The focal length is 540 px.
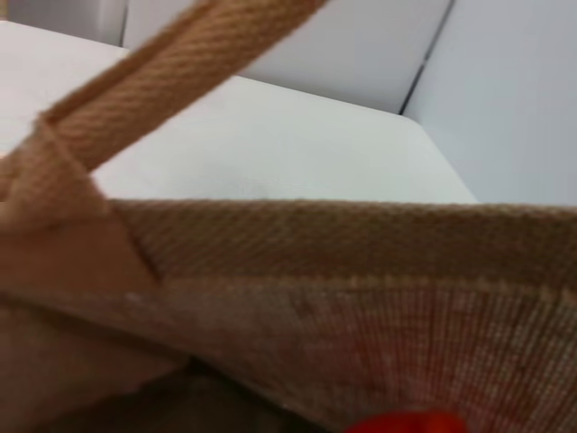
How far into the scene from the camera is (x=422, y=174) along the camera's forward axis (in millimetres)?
623

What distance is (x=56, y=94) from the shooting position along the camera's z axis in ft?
1.670

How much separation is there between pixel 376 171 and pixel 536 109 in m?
0.169

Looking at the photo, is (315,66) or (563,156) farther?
(315,66)

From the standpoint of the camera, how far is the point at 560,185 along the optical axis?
0.508m

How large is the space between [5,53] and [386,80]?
466 mm

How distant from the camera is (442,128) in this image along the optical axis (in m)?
0.705

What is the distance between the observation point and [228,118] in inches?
22.99

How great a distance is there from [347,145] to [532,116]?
0.634ft

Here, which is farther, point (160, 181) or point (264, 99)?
point (264, 99)

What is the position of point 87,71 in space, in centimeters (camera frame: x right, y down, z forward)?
(-21.4, -15.1, 56.8)

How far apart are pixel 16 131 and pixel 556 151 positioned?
474 mm

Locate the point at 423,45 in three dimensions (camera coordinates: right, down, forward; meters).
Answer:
(0.173, -0.232, 0.741)

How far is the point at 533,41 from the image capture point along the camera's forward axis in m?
0.567

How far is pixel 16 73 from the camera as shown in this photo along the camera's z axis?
518mm

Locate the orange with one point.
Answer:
(406, 422)

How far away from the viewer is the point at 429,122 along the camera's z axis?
28.97 inches
